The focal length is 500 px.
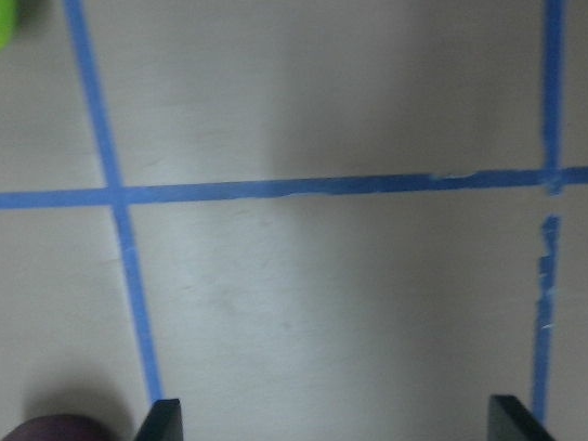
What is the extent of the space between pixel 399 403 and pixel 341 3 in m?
0.240

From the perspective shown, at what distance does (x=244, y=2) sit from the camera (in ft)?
0.838

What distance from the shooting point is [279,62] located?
26.3 cm

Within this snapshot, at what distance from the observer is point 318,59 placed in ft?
0.858

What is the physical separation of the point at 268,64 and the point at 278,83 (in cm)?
1.1

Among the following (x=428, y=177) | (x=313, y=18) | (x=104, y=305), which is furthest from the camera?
(x=104, y=305)

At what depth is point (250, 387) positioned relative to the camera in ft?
1.054

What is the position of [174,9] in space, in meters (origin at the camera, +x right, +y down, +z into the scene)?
(-0.061, -0.108, 0.257)

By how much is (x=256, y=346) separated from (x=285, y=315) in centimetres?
2.8

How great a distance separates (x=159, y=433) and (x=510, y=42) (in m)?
0.241

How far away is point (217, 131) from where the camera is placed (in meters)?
0.274

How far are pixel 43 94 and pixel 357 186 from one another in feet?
0.584

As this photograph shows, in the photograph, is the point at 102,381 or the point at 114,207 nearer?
the point at 114,207

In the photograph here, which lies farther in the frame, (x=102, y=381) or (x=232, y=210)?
(x=102, y=381)

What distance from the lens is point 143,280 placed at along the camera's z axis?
30.2cm

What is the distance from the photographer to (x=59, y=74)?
0.269 metres

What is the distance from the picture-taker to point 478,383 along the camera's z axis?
314 millimetres

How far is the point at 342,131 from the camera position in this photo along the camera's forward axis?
27.2cm

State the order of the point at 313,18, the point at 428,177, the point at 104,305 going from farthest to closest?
1. the point at 104,305
2. the point at 428,177
3. the point at 313,18

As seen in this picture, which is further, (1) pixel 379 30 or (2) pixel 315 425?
(2) pixel 315 425

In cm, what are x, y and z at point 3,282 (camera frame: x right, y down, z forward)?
(-17.7, 3.8, 30.6)

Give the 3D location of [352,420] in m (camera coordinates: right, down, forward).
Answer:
(0.038, 0.131, 0.326)

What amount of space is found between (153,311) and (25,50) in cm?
16.2
